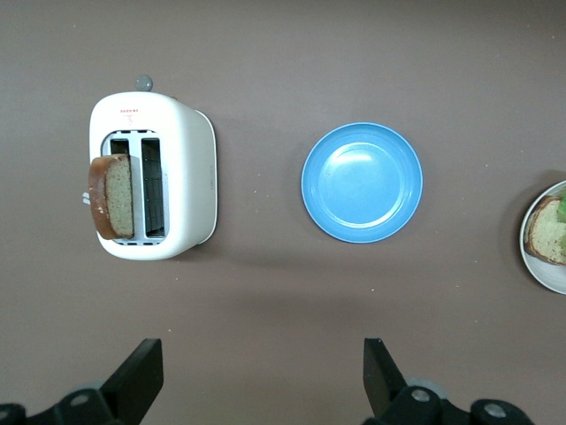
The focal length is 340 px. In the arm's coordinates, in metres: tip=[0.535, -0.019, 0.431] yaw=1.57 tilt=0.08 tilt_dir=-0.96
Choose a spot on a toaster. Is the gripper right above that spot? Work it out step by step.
Toaster: pixel (168, 139)
Going straight down, the gripper lands at: (297, 218)
Error right in the picture ~ -0.157 m
Error up in the picture ~ 0.125 m
Picture right, in the arm's axes = (cos(yaw), sin(yaw)) = (cos(1.57), sin(1.57)) = (0.001, 1.000)
Picture up, in the arm's axes = (-sin(yaw), cos(yaw)) = (-1.000, 0.001)
Move = error right * picture right + error up * picture up = -0.157 * (0.001, 1.000) + 0.125 * (-1.000, 0.001) = (-0.125, -0.157) m
New position = tip + move = (0.535, -0.019) + (-0.125, -0.157) = (0.410, -0.176) m
Distance to move = sqrt((-0.125)**2 + (-0.157)**2) = 0.201 m
Lined up (within 0.02 m)? 0.201 >= 0.02, so no
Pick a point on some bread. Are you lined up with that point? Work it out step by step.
Bread: pixel (109, 173)
Going straight down, the gripper lands at: (297, 218)
Error right in the picture ~ -0.210 m
Error up in the picture ~ 0.084 m
Picture right, in the arm's axes = (cos(yaw), sin(yaw)) = (cos(1.57), sin(1.57)) = (0.001, 1.000)
Picture up, in the arm's axes = (-sin(yaw), cos(yaw)) = (-1.000, 0.001)
Move = error right * picture right + error up * picture up = -0.210 * (0.001, 1.000) + 0.084 * (-1.000, 0.001) = (-0.084, -0.210) m
New position = tip + move = (0.535, -0.019) + (-0.084, -0.210) = (0.451, -0.229) m
Distance to move = sqrt((-0.084)**2 + (-0.210)**2) = 0.226 m
Lined up (within 0.02 m)? 0.226 >= 0.02, so no
